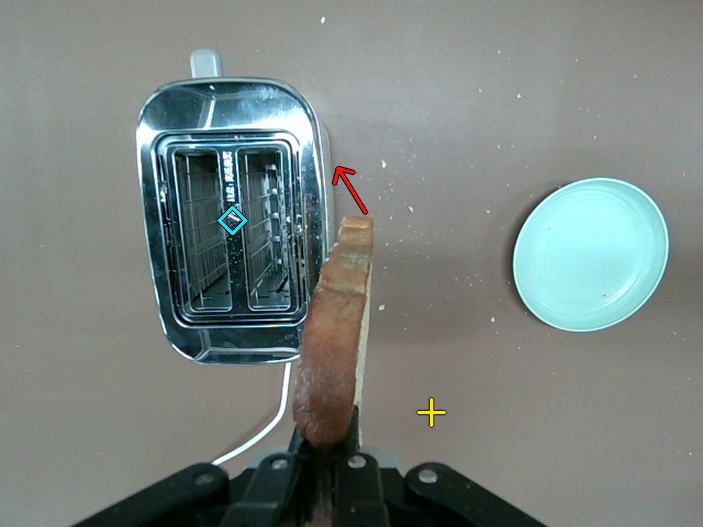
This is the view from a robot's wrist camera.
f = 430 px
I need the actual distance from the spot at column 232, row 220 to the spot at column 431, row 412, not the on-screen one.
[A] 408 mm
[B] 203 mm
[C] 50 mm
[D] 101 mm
A
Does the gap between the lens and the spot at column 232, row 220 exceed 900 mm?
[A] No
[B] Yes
A
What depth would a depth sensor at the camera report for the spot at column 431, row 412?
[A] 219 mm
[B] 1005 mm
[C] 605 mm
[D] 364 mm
C
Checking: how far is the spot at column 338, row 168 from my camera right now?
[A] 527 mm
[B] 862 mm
A
